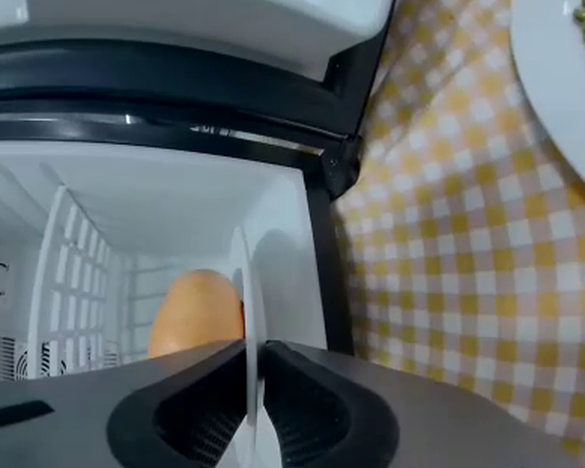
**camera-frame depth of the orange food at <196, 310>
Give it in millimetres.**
115

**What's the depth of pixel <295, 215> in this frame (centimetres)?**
17

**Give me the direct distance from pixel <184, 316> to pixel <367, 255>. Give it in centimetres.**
13

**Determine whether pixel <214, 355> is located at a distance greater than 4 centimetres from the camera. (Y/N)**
Y

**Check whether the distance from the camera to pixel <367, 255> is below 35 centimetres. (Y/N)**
Y

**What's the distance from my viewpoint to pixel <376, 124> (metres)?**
0.16

